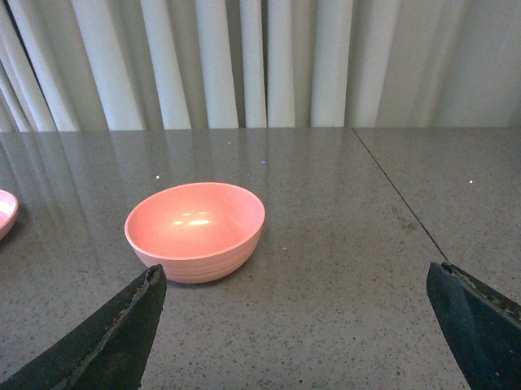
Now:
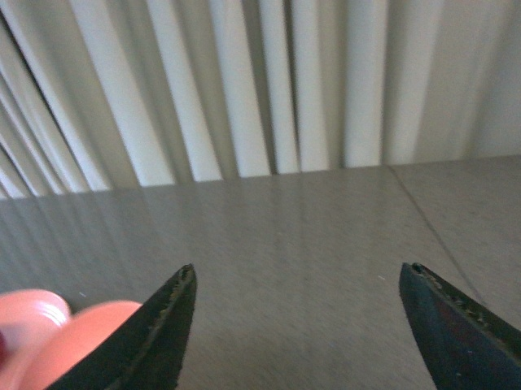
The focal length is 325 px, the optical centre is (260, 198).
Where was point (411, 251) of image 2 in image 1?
[363, 185]
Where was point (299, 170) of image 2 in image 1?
[267, 125]
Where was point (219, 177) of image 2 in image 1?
[188, 127]
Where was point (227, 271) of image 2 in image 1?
hidden
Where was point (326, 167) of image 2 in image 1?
[293, 125]
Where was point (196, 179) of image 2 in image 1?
[166, 128]
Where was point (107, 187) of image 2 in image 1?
[74, 128]
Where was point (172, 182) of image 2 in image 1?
[141, 128]
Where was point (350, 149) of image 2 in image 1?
[317, 110]
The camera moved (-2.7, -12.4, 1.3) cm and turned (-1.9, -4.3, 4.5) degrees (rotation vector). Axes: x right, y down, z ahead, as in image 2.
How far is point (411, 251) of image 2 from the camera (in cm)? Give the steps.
Same point in image 1: (363, 185)
Lens distortion: small
With the camera's turn undone = (363, 185) rotated by (1.9, 4.3, -4.5) degrees = (389, 164)
Parallax in y = 164 - 251 = -87 px
Pixels from centre = 164 - 198 = -34 px
Depth = (focal length * move down - pixels from centre * move ahead) / parallax = (325 * (-12.4) - (-34) * 1.3) / (-87) = (-4030 - (-44.2)) / (-87) = -3985.8 / (-87) = 45.8 cm
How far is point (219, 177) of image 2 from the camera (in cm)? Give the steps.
Same point in image 1: (188, 127)
Lens distortion: small
With the camera's turn undone = (188, 127) rotated by (1.9, 4.3, -4.5) degrees = (207, 122)
Parallax in y = 122 - 177 = -55 px
Pixels from centre = 122 - 198 = -76 px
Depth = (focal length * move down - pixels from centre * move ahead) / parallax = (325 * (-12.4) - (-76) * 1.3) / (-55) = (-4030 - (-98.8)) / (-55) = -3931.2 / (-55) = 71.5 cm
